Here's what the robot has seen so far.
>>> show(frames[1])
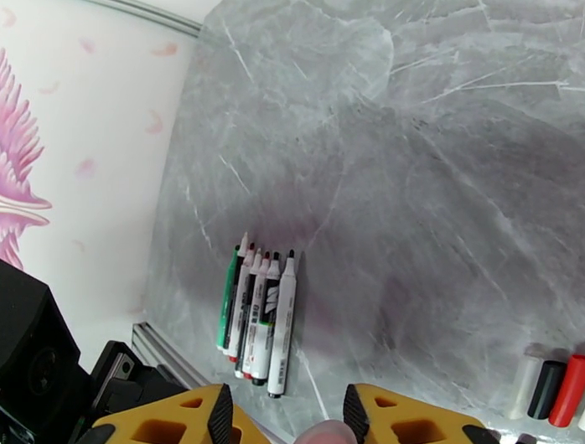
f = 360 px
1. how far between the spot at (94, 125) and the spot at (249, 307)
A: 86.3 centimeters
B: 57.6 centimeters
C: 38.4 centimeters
B
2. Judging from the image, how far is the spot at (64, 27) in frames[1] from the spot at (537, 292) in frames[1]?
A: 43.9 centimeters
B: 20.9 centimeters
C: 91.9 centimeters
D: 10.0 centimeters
C
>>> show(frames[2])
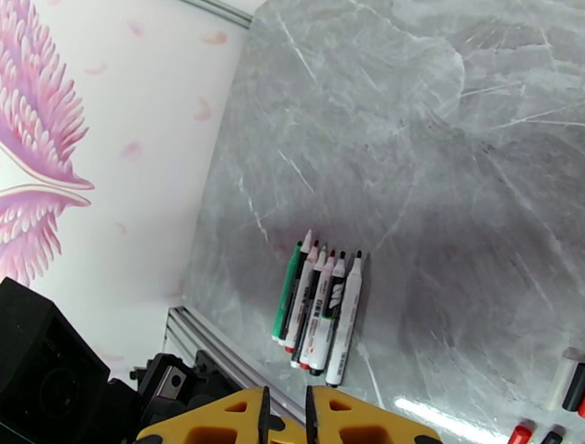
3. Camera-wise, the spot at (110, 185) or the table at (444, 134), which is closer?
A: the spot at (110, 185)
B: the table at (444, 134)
B
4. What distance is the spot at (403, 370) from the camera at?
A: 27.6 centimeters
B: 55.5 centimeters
A
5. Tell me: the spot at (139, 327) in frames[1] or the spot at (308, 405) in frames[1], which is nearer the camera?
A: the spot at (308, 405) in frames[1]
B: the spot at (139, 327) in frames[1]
A
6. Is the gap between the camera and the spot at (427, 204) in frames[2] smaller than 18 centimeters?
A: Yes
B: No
B
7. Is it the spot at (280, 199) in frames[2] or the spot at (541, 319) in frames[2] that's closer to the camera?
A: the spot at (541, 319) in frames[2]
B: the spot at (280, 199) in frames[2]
A
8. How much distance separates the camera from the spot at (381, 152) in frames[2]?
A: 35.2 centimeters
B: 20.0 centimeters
A
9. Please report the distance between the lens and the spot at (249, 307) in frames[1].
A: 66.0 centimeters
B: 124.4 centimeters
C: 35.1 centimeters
C
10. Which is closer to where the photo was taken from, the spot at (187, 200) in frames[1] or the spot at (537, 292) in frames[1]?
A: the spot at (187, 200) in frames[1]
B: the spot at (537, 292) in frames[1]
B
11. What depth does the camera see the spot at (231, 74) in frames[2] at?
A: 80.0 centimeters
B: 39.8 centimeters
A
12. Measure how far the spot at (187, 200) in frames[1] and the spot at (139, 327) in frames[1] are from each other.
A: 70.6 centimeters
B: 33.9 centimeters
B
